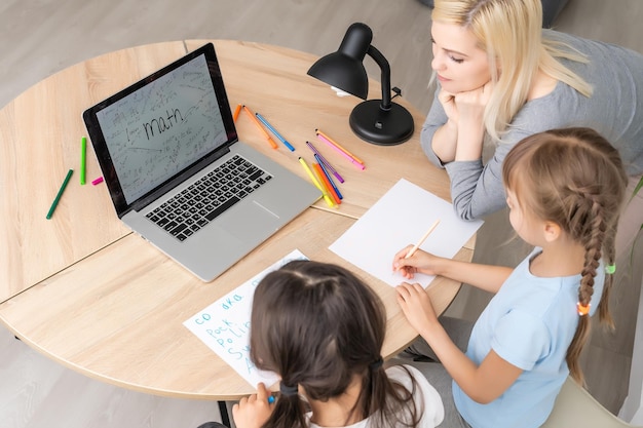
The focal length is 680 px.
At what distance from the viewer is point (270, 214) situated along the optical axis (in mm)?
1413

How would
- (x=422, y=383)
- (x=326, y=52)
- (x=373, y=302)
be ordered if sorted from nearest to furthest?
(x=373, y=302) → (x=422, y=383) → (x=326, y=52)

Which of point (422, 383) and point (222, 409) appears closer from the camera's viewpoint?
point (422, 383)

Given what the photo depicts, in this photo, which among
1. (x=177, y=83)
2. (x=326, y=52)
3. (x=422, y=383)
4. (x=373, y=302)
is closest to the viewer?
(x=373, y=302)

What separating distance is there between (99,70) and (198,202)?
54 cm

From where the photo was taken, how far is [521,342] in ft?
3.72

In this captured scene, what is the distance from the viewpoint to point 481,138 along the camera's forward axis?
1468mm

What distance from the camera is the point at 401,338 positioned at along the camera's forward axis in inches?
48.6

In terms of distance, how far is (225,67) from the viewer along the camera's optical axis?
175 cm

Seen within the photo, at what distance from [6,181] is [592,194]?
3.75 feet

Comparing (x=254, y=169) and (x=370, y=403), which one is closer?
(x=370, y=403)

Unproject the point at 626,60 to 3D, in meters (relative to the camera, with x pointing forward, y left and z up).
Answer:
(1.56, -0.70, 0.35)

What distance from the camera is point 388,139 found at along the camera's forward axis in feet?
5.28

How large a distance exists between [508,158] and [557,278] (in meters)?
0.22

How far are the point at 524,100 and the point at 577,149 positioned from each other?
35 cm

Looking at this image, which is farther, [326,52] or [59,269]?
[326,52]

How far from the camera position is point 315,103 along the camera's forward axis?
170cm

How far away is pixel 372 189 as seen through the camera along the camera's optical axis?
1.50 meters

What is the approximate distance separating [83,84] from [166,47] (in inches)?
9.8

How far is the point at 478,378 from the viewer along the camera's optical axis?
1.22 meters

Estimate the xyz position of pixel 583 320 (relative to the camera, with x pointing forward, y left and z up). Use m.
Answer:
(1.16, -0.45, -0.18)

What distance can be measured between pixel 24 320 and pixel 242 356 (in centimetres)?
39

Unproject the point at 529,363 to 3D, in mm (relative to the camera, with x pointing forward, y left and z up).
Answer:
(1151, -353, -254)
